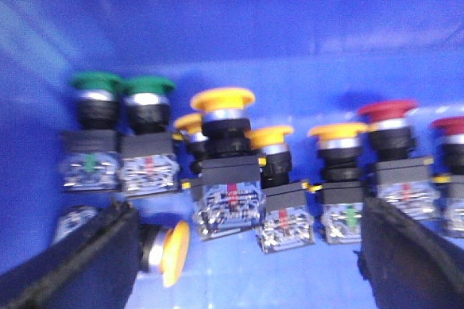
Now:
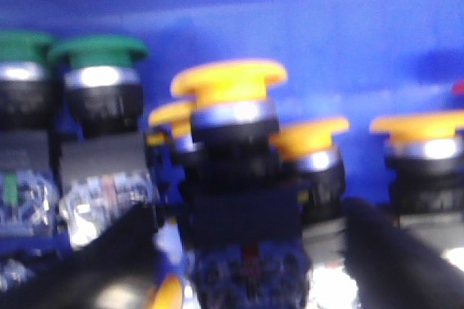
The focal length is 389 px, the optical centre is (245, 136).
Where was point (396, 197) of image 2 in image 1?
[322, 174]
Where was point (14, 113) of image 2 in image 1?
[94, 119]
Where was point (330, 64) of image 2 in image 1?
[285, 98]
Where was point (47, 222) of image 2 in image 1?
[111, 182]
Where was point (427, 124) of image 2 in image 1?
[336, 128]
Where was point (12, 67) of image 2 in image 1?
[95, 92]
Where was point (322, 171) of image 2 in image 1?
[277, 154]
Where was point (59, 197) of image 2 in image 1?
[119, 168]
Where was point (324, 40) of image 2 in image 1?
[282, 84]
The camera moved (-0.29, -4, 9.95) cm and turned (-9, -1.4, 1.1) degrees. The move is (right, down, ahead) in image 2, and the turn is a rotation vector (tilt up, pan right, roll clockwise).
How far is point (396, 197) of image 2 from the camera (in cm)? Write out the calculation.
Same point in image 1: (322, 174)
Lens distortion: small
Without the rotation = (322, 174) rotated by (9, 1.4, -1.1) degrees = (332, 111)
Shift in y = 111 - 197 = -86 px
Pixels from centre = 111 - 136 = -25 px
Depth = (focal length * move down - pixels from centre * move ahead) / shift = (389 * (-4) - (-25) * 9.95) / (-86) = (-1556 - (-248.75)) / (-86) = -1307.25 / (-86) = 15.2 cm
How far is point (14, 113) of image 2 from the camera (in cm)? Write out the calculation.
Same point in image 1: (94, 119)
Lens distortion: small
Without the rotation = (94, 119) rotated by (9, 1.4, -1.1) degrees = (101, 60)
Shift in x = 101 - 14 = 87 px
Pixels from centre = 101 - 245 = -144 px
Depth = (focal length * move right - pixels from centre * move ahead) / shift = (389 * (-0.29) - (-144) * 9.95) / 87 = (-112.81 - (-1432.8)) / 87 = 1319.99 / 87 = 15.2 cm
